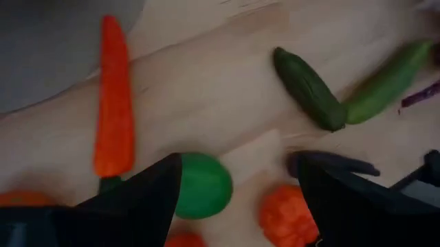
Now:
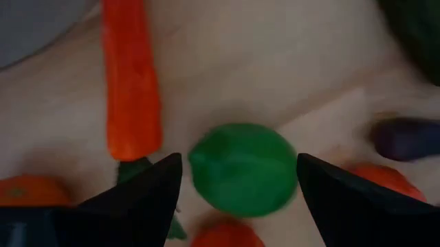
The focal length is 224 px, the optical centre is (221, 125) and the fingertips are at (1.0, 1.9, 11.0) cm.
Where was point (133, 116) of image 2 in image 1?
[115, 144]
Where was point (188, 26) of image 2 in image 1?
[157, 86]
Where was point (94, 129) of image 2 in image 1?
[81, 154]
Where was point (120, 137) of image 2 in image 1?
[104, 159]
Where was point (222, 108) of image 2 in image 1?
[179, 140]
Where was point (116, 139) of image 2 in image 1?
[101, 160]
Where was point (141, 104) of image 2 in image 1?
[121, 137]
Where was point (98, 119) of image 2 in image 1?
[85, 147]
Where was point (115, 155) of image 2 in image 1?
[99, 172]
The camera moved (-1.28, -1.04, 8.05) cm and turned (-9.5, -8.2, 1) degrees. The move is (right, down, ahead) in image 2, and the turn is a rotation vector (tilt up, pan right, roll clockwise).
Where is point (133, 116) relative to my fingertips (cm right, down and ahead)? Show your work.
In image 1: (115, 144)
Lens distortion: small
Corrected for the turn = (115, 144) rotated by (9.5, 8.2, -1) degrees = (152, 108)
Parallax in x = 152 - 133 = 19 px
Pixels from centre = 152 - 221 = -69 px
Depth = (focal length × move right - pixels from centre × move ahead) / parallax = (224 × (-1.28) - (-69) × 8.05) / 19 = (-286.72 - (-555.45)) / 19 = 268.73 / 19 = 14.1 cm
Right of the camera = (x - centre x) × depth / focal length = (133 - 221) × 14.1 / 224 = -5.5 cm
Down from the camera = (y - centre y) × depth / focal length = (116 - 125) × 14.1 / 224 = -0.6 cm
From the fingertips = (right, down, depth) - fingertips = (-5.5, -0.6, 14.1) - (1.0, 1.9, 11.0) = (-6.5, -2.5, 3.1) cm
Between the fingers? no
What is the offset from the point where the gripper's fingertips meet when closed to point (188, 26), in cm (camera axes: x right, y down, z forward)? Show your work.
In image 1: (157, 86)
Lens distortion: small
Corrected for the turn = (157, 86) rotated by (9.5, 8.2, -1) degrees = (188, 49)
Parallax in y = 49 - 26 = 23 px
Pixels from centre = 49 - 125 = -76 px
Depth = (focal length × move down - pixels from centre × move ahead) / parallax = (224 × (-1.04) - (-76) × 8.05) / 23 = (-232.96 - (-611.8)) / 23 = 378.84 / 23 = 16.5 cm
Right of the camera = (x - centre x) × depth / focal length = (188 - 221) × 16.5 / 224 = -2.4 cm
Down from the camera = (y - centre y) × depth / focal length = (26 - 125) × 16.5 / 224 = -7.3 cm
From the fingertips = (right, down, depth) - fingertips = (-2.4, -7.3, 16.5) - (1.0, 1.9, 11.0) = (-3.4, -9.2, 5.5) cm
Between the fingers? no
